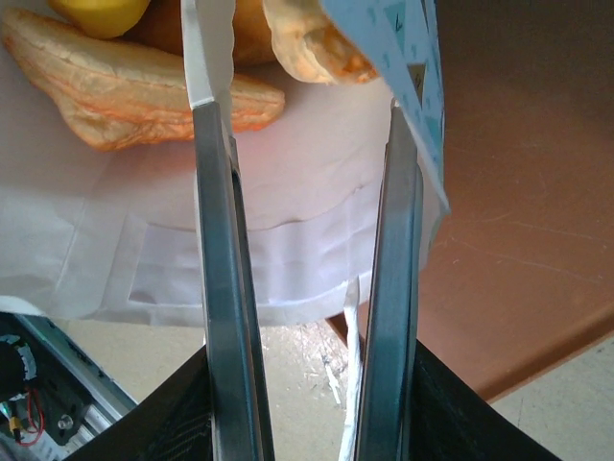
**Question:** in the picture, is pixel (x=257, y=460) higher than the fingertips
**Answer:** No.

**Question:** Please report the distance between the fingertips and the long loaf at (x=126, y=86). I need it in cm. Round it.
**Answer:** Approx. 14 cm.

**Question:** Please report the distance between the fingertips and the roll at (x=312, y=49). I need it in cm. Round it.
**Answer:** Approx. 13 cm.

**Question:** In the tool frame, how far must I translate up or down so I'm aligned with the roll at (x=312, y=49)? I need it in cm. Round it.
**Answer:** Up 7 cm.

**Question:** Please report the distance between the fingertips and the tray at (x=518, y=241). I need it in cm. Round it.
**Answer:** Approx. 20 cm.

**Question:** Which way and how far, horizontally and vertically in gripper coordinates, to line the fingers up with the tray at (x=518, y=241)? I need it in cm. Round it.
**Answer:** Right 13 cm, then down 4 cm.

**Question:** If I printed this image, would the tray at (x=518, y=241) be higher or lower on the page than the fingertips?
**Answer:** Higher.

